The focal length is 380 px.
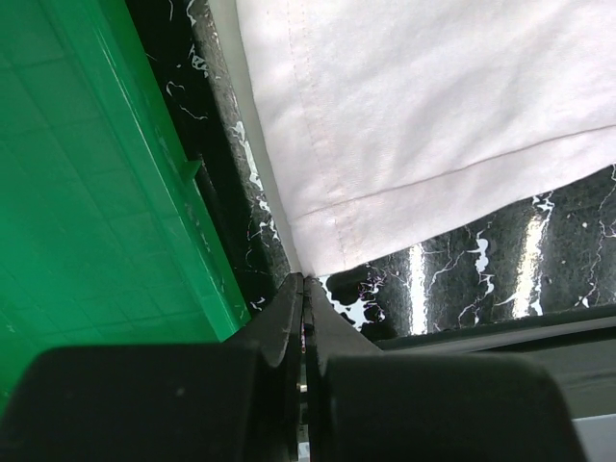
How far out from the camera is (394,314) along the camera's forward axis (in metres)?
0.27

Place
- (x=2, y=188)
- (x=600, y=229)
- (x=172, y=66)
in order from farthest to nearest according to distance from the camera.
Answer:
(x=600, y=229) > (x=2, y=188) > (x=172, y=66)

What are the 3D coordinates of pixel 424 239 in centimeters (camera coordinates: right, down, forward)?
(6.7, 0.3, 21.7)

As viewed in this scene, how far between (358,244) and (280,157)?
0.07m

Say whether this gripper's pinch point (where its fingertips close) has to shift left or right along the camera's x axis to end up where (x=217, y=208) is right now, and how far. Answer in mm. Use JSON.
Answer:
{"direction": "left", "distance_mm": 51}

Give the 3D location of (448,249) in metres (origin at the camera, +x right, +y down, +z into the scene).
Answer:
(0.088, 0.010, 0.239)

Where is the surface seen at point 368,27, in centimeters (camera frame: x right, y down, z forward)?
(2.5, -8.9, 15.9)

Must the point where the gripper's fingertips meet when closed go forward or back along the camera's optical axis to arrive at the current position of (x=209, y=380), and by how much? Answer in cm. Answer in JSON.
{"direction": "back", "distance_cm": 11.6}

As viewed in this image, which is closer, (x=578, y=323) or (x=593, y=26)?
(x=593, y=26)

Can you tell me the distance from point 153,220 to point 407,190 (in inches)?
5.62

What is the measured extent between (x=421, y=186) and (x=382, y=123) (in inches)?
1.60

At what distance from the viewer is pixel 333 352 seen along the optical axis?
0.244 ft

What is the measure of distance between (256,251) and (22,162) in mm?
131

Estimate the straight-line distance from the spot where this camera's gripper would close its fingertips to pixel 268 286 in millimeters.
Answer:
106

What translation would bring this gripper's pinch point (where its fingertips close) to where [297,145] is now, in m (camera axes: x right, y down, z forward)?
(-0.004, -0.063, 0.036)

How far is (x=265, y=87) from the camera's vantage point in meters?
0.17

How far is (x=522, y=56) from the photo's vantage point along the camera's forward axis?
0.17 meters

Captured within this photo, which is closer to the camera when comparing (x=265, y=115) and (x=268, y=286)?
(x=265, y=115)

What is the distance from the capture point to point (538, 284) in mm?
262

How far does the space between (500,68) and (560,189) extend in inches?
3.46

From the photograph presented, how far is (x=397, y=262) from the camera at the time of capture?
0.796 feet

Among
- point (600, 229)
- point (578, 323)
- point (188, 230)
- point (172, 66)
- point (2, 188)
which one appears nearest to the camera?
point (188, 230)

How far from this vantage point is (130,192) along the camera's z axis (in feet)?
0.66

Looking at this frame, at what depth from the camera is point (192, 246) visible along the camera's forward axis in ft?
0.49

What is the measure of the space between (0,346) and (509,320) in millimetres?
373

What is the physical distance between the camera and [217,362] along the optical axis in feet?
0.11
